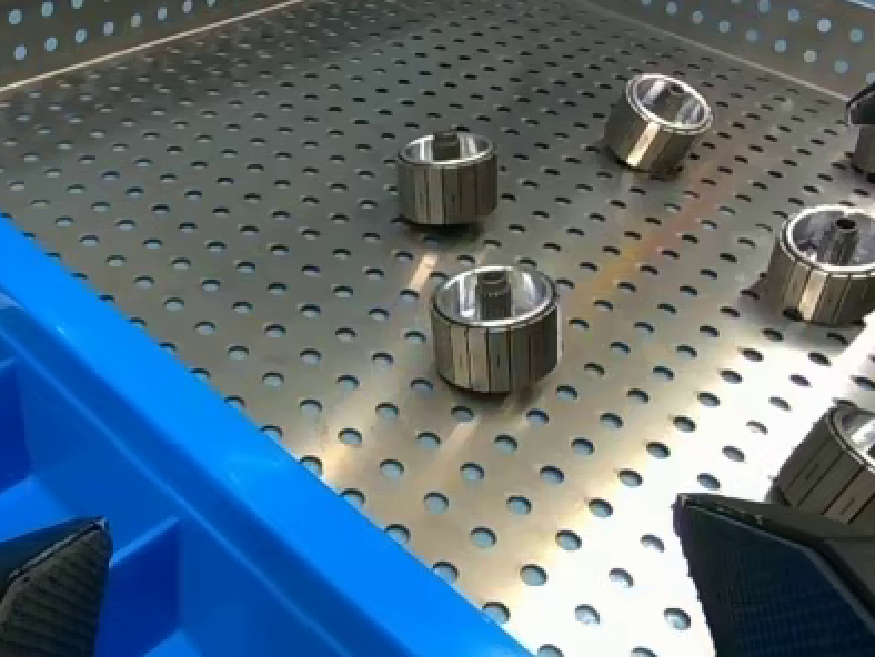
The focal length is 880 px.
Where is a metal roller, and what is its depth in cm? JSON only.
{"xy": [498, 309], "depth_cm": 25.5}
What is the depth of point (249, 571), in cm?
14.2
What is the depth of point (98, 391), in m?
0.16
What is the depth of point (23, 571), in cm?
8.2
